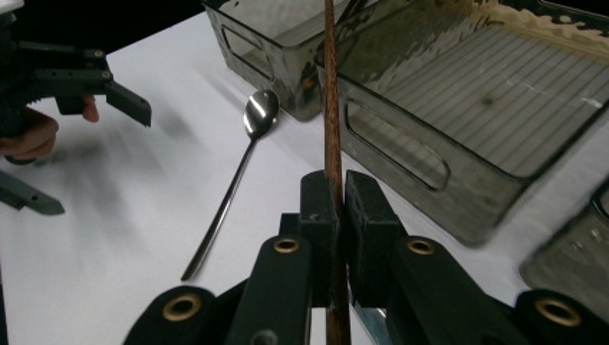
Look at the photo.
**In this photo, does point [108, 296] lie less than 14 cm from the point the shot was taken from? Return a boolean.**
False

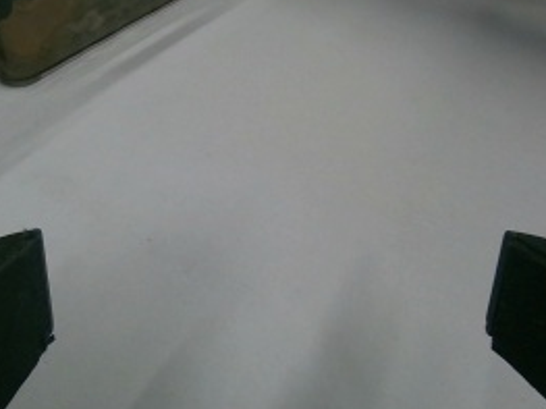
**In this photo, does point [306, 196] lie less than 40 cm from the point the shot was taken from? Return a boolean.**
True

